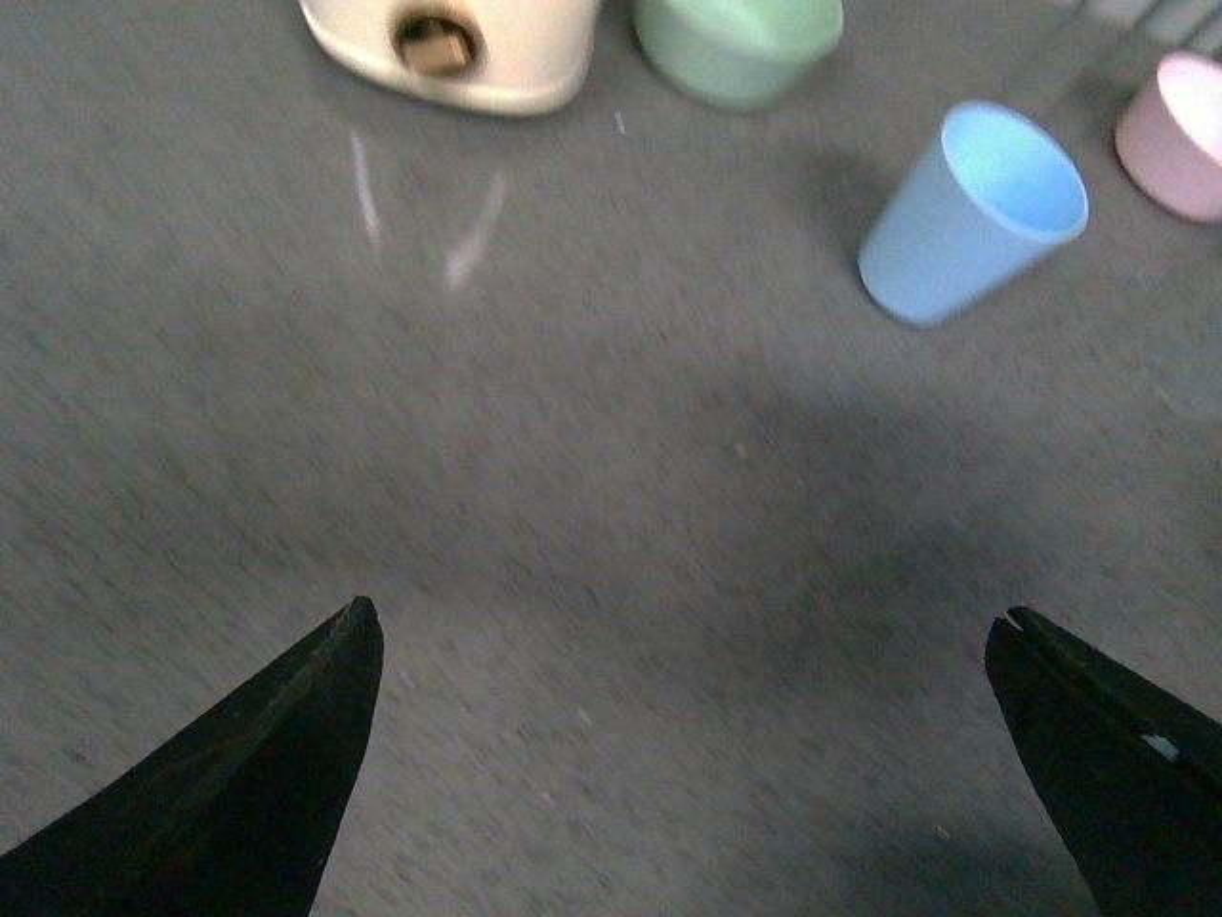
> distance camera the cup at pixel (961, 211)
The cup at pixel (961, 211) sits about 32.6 centimetres away.
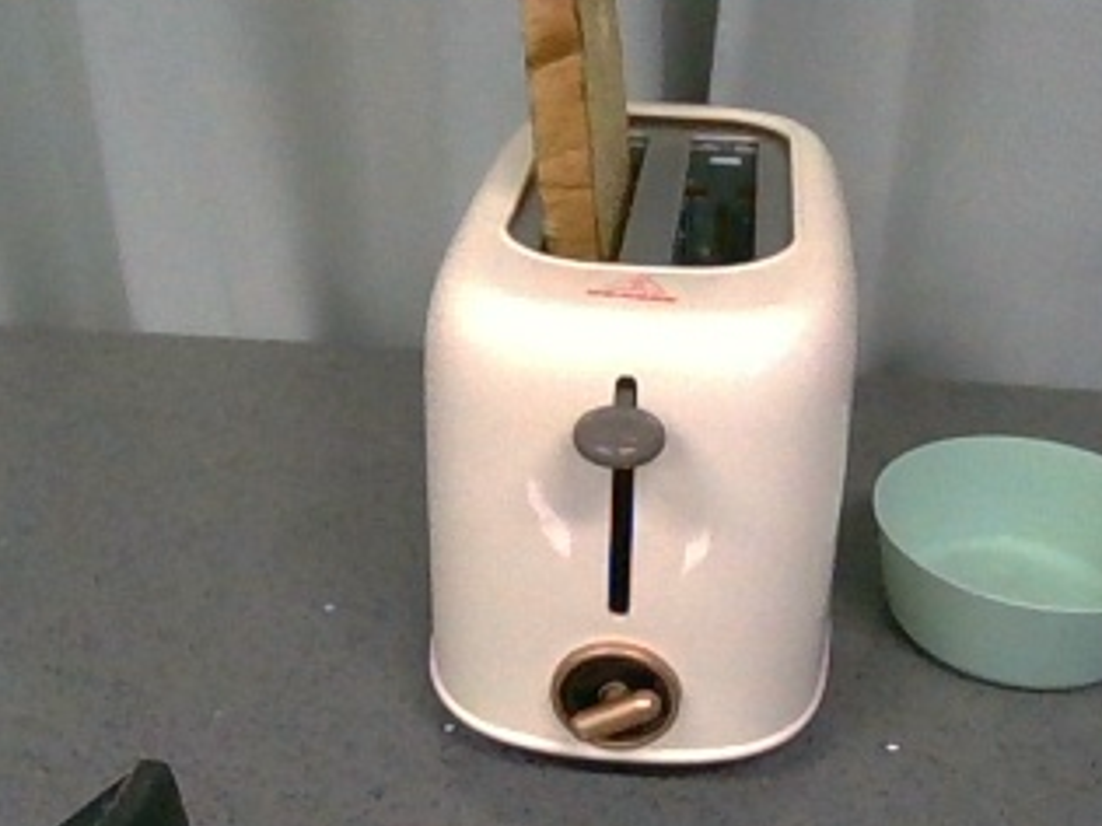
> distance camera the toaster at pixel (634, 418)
The toaster at pixel (634, 418) sits about 36.2 centimetres away.
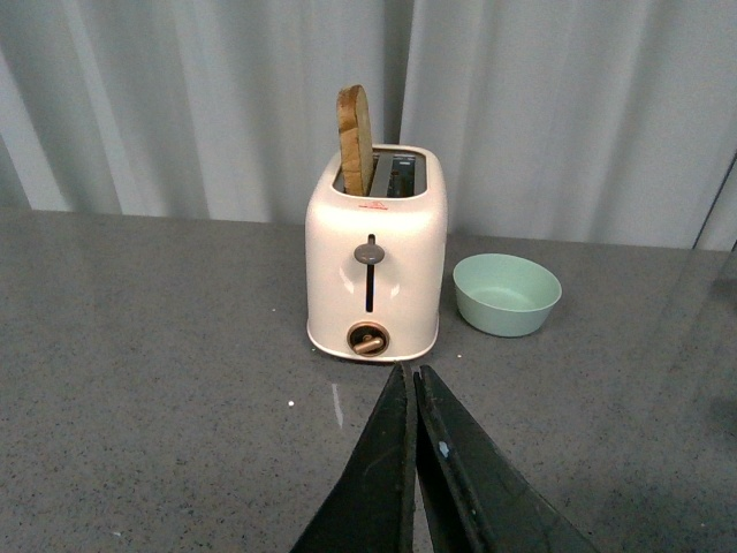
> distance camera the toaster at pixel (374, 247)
The toaster at pixel (374, 247) sits about 36.0 centimetres away.
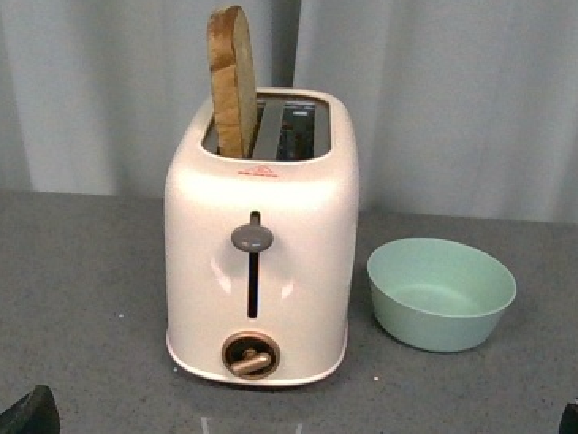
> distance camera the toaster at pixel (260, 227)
The toaster at pixel (260, 227) sits about 36.3 centimetres away.
